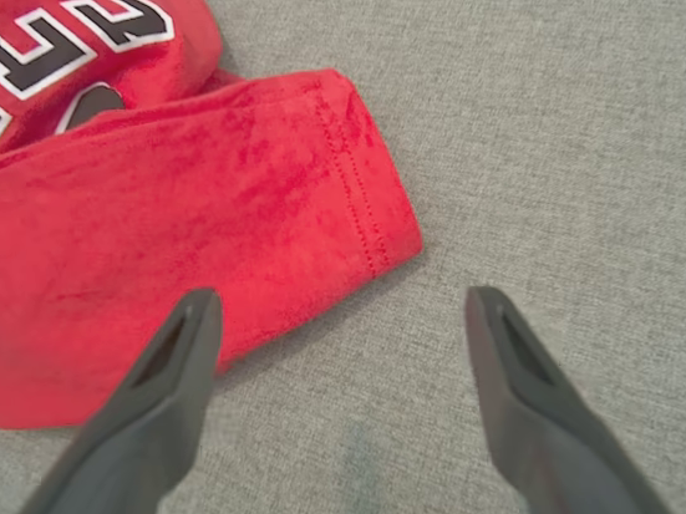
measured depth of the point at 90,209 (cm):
18
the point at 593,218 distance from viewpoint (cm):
19
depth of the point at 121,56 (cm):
19
